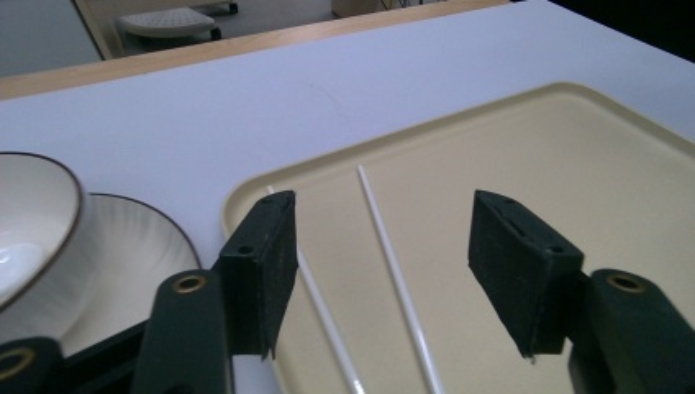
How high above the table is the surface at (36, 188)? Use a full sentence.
The surface at (36, 188) is 55 millimeters above the table.

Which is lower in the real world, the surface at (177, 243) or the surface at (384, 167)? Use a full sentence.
Of the surface at (177, 243) and the surface at (384, 167), the surface at (384, 167) is lower.

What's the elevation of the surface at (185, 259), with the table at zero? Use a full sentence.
The surface at (185, 259) is 23 millimeters above the table.

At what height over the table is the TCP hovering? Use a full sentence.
The fingertips are 104 millimeters off the table.

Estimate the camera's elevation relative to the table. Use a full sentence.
The lens's height over the table is 193 millimeters.

